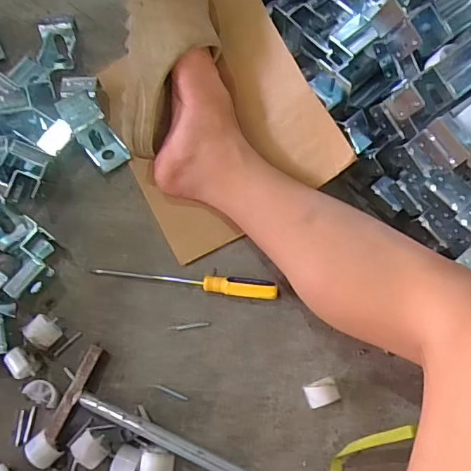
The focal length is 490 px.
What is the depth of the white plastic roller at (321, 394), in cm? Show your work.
Edge pixels: (306, 398), (338, 386)
Physical size parallel to the image plane ≈ 3.8 cm
Apparent size = √((338 - 306)² + (398 - 386)²) = 34 px
Distance = focal length × physical size / apparent size = 490 × 3.8 / 34 = 54.8 cm
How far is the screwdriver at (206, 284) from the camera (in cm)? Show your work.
Edge pixels: (91, 272), (279, 291)
Physical size parallel to the image plane ≈ 22.4 cm
Apparent size = √((279 - 91)² + (291 - 272)²) = 189 px
Distance = focal length × physical size / apparent size = 490 × 22.4 / 189 = 58.1 cm
